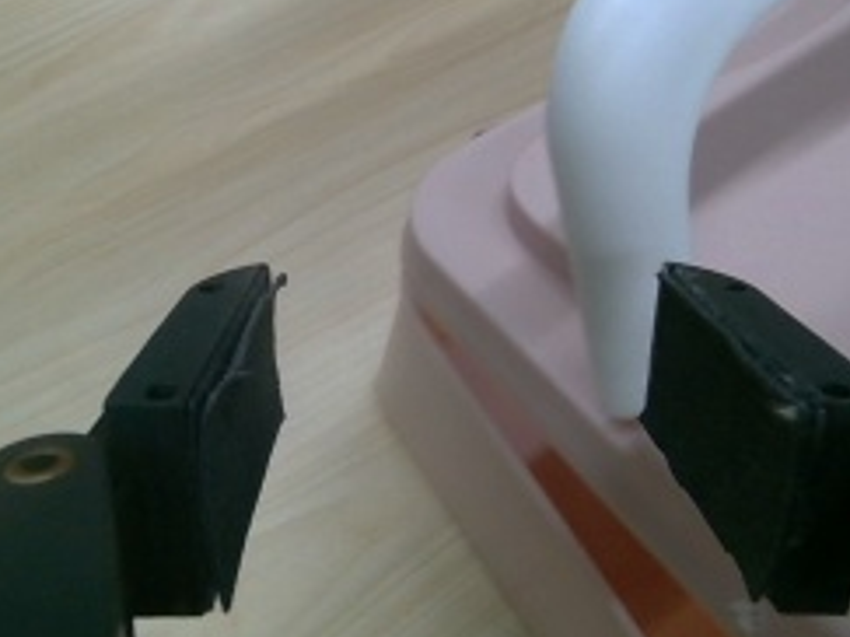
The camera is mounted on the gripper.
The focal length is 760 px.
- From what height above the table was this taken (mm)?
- 307 millimetres
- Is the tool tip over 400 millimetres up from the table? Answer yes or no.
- no
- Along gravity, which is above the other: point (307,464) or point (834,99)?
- point (834,99)
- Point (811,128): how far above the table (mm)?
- 156 millimetres
